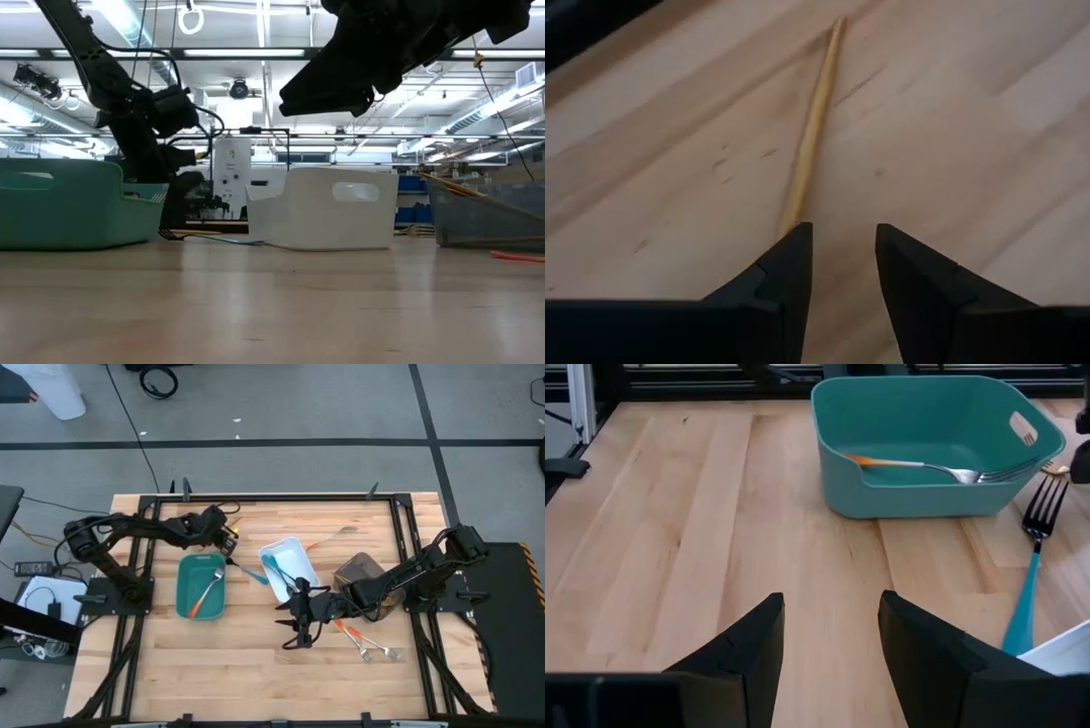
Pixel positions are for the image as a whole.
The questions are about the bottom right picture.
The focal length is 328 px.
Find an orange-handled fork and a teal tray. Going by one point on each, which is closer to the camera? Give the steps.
Orange-handled fork: at (927, 465), depth: about 35.1 cm
Teal tray: at (927, 491), depth: about 27.1 cm
Compare the depths: 27.1 < 35.1
Answer: teal tray
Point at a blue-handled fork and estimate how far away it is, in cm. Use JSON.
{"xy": [1030, 575], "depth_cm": 26.9}
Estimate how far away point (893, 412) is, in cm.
36.0
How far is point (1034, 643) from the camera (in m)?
0.23
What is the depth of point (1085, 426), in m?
0.28
